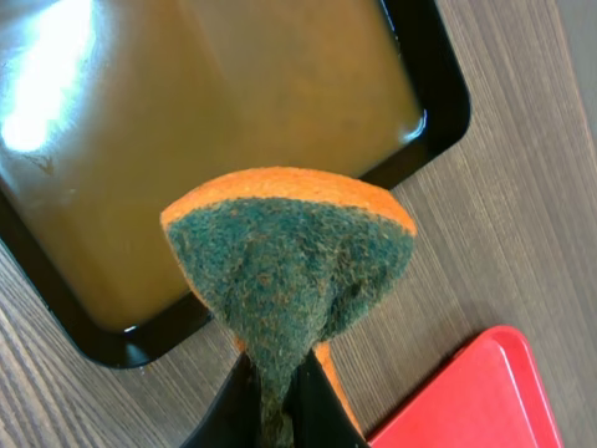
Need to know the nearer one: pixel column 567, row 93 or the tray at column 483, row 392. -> the tray at column 483, row 392
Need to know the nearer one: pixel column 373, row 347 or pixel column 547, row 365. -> pixel column 373, row 347
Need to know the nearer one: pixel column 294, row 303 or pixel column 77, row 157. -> pixel column 294, row 303
